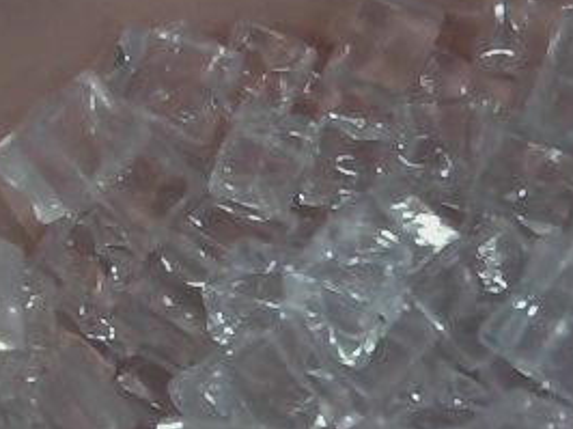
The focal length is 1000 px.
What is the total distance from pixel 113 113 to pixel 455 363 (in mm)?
98

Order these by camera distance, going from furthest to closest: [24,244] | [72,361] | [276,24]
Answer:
[276,24], [24,244], [72,361]

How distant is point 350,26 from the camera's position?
0.248 m

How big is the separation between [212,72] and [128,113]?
2.3cm

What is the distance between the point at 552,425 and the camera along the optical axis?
164 millimetres

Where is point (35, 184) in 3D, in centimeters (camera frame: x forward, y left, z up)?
(21.9, 5.5, 0.7)

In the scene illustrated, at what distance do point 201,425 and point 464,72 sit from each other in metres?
0.121

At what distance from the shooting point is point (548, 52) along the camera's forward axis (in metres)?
0.231

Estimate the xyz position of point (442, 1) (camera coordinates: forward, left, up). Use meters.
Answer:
(0.248, -0.038, 0.052)

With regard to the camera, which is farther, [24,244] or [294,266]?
[24,244]

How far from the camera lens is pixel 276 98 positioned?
243 millimetres

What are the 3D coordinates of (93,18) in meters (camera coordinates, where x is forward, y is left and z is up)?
(0.234, 0.045, 0.046)

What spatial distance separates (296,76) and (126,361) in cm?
9.1

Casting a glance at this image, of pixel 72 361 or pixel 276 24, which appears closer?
pixel 72 361

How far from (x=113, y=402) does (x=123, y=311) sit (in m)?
0.022

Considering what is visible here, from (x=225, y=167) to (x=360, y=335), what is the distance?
0.205 feet

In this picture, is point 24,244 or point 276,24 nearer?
point 24,244

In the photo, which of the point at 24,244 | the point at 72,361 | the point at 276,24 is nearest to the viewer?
the point at 72,361

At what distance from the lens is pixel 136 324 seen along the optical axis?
0.630 ft

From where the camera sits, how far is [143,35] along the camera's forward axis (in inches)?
9.35

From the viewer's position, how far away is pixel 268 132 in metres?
0.234

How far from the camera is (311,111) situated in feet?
0.799

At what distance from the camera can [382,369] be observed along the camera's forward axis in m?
0.177
